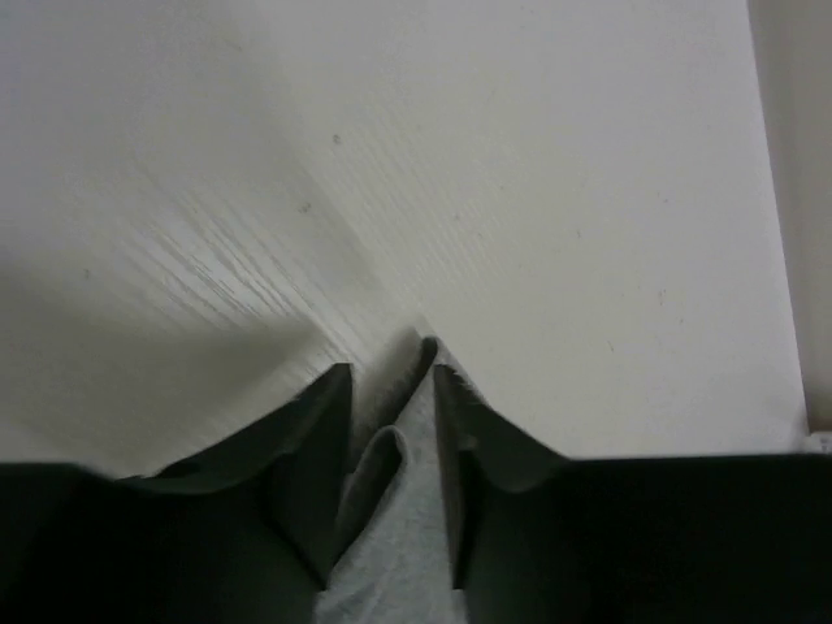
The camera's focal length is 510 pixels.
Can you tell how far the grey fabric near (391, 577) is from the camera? 18.3 centimetres
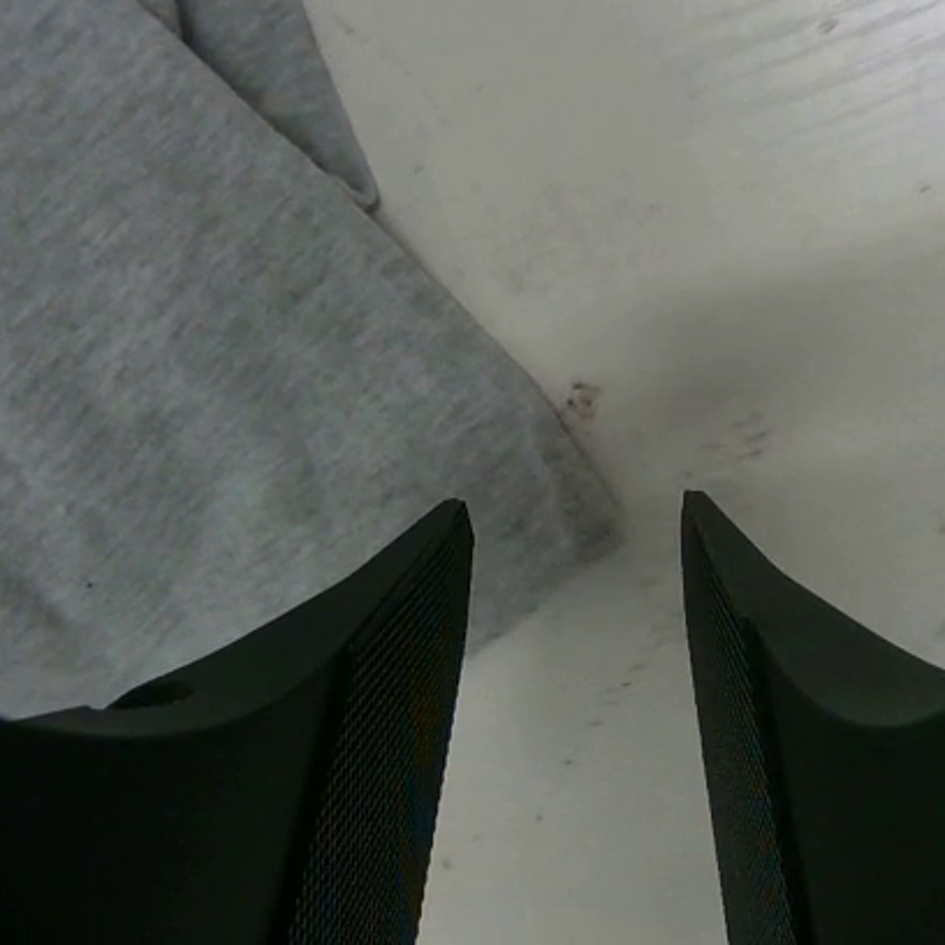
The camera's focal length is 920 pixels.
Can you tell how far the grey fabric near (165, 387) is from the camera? 19.0 centimetres
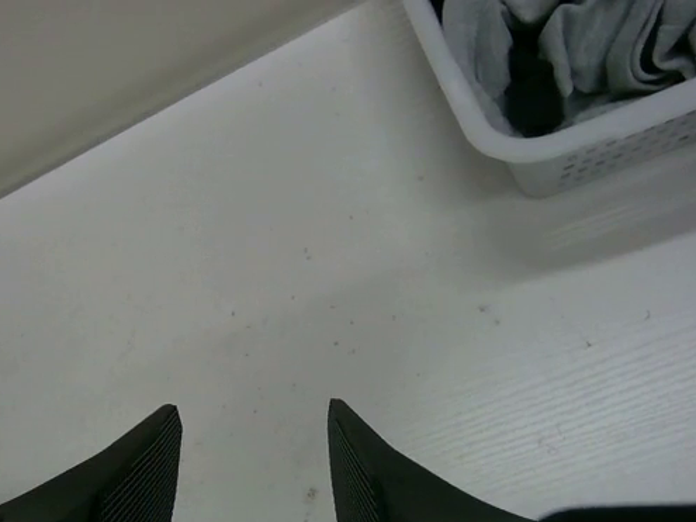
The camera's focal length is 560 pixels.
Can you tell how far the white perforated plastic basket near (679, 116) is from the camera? 26.8 centimetres
